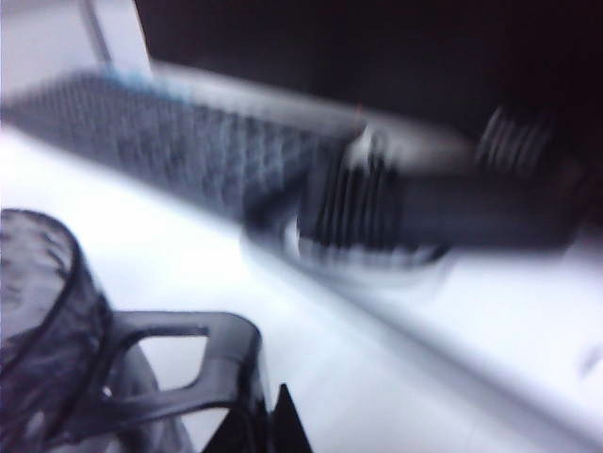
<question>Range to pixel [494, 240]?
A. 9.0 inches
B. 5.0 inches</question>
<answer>A</answer>
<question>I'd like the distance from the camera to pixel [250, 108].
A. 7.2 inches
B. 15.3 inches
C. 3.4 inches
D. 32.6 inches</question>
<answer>B</answer>
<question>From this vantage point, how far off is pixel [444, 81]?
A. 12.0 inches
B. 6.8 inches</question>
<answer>B</answer>
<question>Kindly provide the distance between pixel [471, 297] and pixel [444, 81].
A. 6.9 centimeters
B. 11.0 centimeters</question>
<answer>B</answer>
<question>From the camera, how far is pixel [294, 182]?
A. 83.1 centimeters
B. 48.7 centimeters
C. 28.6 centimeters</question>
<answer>C</answer>
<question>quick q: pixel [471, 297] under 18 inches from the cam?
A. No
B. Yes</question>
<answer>B</answer>
